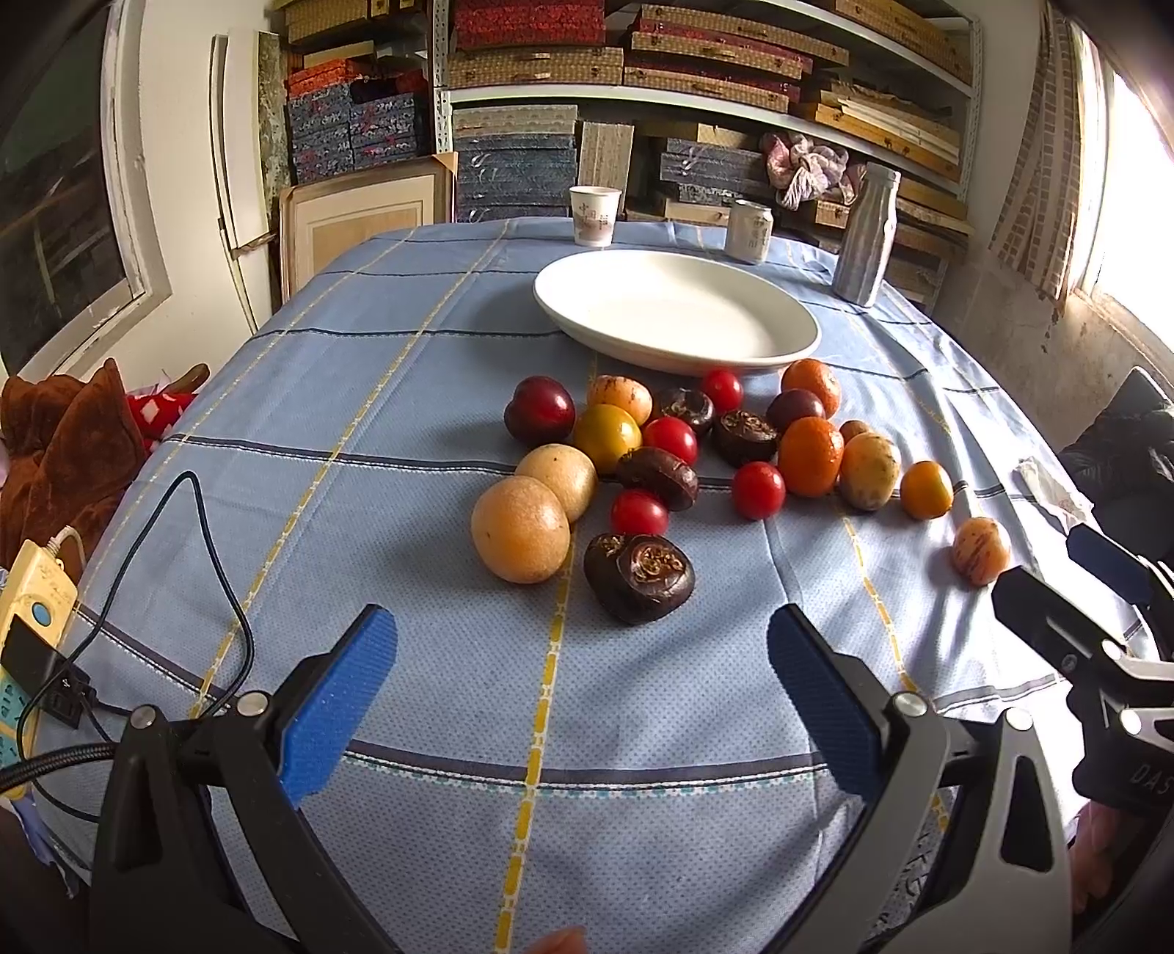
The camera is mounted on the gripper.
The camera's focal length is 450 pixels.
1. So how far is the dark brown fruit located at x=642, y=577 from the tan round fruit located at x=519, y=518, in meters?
0.055m.
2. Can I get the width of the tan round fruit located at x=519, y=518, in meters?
0.040m.
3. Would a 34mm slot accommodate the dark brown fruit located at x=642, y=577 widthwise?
No.
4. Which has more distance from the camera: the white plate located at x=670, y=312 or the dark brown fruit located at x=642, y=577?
The white plate.
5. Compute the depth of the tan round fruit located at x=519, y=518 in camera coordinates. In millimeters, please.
181mm.
